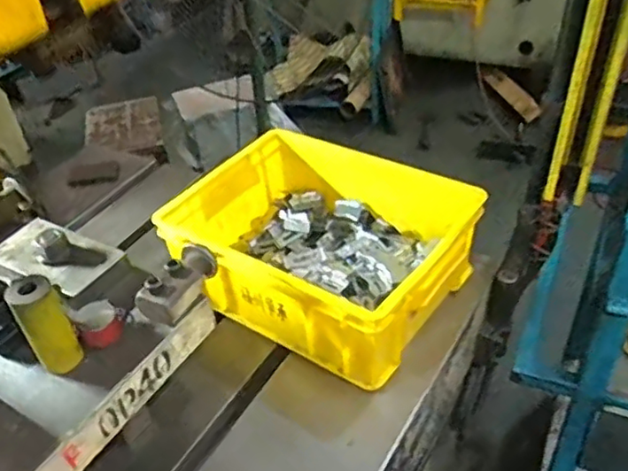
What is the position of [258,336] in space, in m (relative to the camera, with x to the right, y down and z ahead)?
(-0.073, 0.132, 0.778)

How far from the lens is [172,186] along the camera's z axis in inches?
46.83

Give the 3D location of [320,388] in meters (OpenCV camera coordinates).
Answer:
(0.005, 0.179, 0.705)

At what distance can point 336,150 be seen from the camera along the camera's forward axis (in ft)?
2.851

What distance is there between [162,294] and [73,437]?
0.163 m

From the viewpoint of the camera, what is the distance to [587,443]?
1.046 m

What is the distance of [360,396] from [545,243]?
0.420 m

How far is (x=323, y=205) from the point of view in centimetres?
92.3

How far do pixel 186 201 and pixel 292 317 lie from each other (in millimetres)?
216

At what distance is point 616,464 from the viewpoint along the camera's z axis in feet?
3.429

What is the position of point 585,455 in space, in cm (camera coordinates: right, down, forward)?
(46.9, 38.8, 107.4)

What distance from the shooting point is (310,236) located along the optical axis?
0.895 meters

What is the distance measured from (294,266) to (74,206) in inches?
19.66

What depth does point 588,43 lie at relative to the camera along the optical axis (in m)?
0.719

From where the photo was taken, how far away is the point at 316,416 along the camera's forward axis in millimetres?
676

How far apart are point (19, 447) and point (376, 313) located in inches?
14.10

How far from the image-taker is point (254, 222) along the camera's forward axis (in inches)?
36.51
